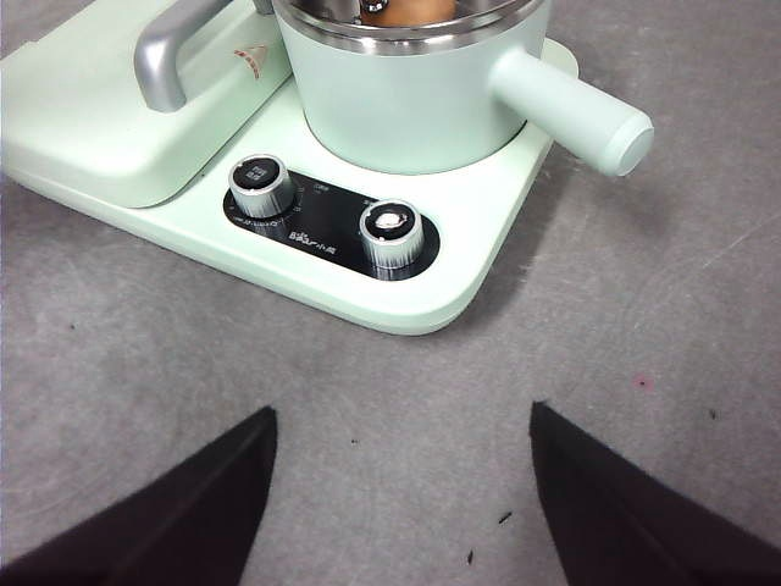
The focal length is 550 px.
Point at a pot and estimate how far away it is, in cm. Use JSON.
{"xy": [424, 98], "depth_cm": 28.7}
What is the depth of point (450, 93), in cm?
28.7
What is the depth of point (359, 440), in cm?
30.1
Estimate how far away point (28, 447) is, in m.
0.311
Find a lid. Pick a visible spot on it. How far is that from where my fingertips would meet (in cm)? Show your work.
Where the fingertips would meet: at (404, 423), depth: about 12.3 cm
Lid: at (348, 25), depth: about 26.4 cm
Forward = object depth - fingertip depth = 26.4 - 12.3 = 14.1 cm
Right of the fingertips: about -2.6 cm
Down from the fingertips: about -15.7 cm
Distance = sqrt(forward^2 + right^2 + down^2) = sqrt(14.1^2 + (-2.6)^2 + (-15.7)^2) = 21.3 cm
